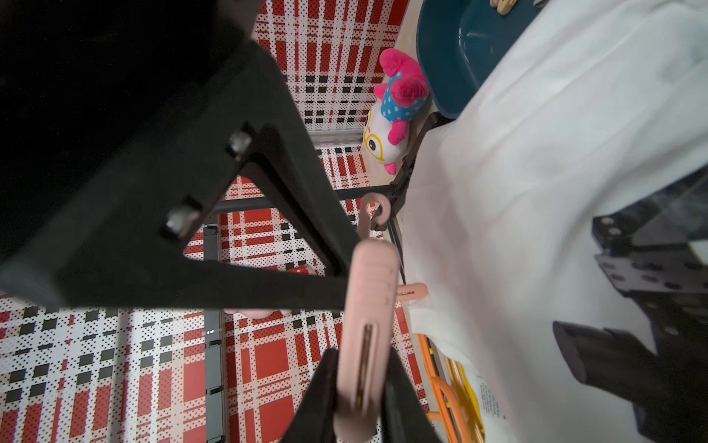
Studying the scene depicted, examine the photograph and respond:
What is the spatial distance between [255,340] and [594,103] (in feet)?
2.208

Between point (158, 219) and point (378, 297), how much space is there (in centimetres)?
5.1

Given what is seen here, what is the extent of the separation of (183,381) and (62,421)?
0.191 m

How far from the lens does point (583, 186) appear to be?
0.327 feet

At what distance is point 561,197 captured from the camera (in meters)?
0.109

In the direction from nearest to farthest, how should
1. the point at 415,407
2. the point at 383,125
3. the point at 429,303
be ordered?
1. the point at 415,407
2. the point at 429,303
3. the point at 383,125

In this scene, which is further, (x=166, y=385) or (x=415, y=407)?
(x=166, y=385)

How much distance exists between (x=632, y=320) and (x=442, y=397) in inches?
7.02

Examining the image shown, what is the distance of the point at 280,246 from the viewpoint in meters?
0.691

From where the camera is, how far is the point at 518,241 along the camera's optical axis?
0.134 metres

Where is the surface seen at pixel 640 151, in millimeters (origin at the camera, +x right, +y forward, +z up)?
(96, 84, 22)

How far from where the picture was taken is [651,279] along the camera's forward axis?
95mm

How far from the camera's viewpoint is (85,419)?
467 mm

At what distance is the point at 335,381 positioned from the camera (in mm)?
77

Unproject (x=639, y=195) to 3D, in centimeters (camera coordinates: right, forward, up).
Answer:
(10.4, 9.2, 0.8)

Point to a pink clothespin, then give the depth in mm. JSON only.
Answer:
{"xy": [368, 325], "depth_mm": 69}

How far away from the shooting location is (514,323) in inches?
6.08

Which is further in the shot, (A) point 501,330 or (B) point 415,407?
(A) point 501,330
